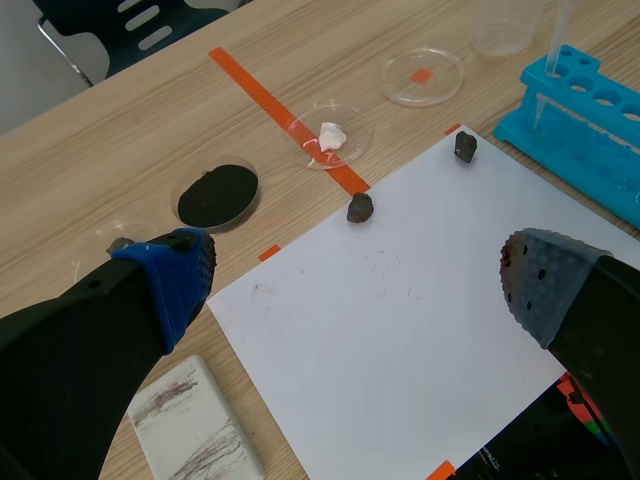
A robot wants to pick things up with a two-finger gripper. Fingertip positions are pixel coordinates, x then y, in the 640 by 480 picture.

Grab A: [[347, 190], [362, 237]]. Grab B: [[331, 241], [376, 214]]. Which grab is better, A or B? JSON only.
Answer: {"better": "A", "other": "slips"}

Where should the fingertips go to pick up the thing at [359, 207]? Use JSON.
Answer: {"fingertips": [[342, 205], [383, 218]]}

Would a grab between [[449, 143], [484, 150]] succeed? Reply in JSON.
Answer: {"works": true}

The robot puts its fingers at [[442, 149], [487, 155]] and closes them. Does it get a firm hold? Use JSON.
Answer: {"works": true}

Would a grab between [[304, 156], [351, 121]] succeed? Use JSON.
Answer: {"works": true}

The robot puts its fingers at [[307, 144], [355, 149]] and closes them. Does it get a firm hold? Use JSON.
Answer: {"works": true}

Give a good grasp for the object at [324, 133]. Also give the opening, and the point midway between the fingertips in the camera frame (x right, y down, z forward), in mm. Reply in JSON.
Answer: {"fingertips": [[311, 140], [356, 140]], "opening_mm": 47, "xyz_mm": [10, -109, 400]}

